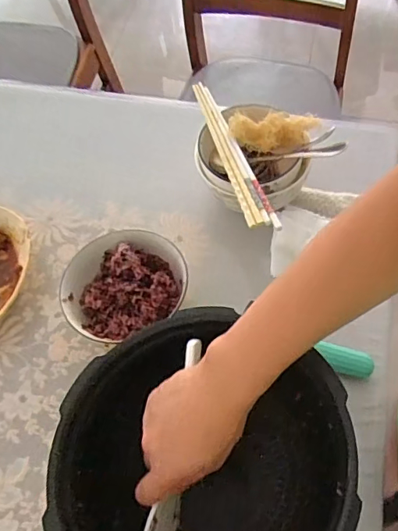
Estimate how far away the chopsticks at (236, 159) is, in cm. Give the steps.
Opposite edges: (195, 83), (266, 225)
Physical size ~ 19.1 cm
Apparent size = sqrt((266 - 195)**2 + (225 - 83)**2) = 159 px
Focal length ~ 480 px
Depth = focal length * physical size / apparent size = 480 * 19.1 / 159 = 57.7 cm
